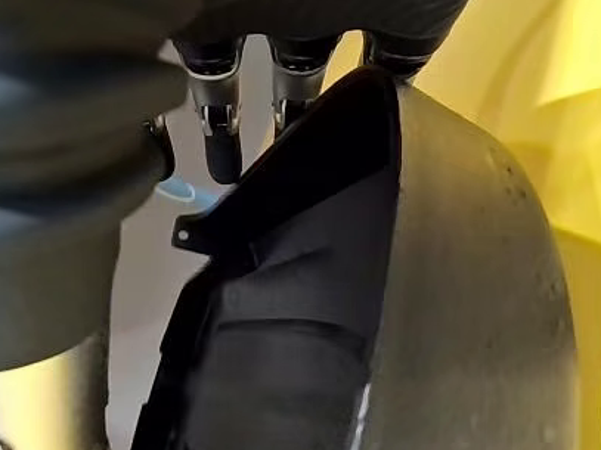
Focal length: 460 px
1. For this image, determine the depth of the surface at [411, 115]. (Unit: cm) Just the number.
9.2
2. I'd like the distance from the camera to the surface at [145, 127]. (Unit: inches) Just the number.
2.5
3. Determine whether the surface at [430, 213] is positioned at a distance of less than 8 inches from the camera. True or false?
true
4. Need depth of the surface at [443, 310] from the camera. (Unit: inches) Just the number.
3.0
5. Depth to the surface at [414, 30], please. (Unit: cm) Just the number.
9.3
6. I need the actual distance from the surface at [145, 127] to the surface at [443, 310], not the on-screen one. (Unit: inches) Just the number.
2.1
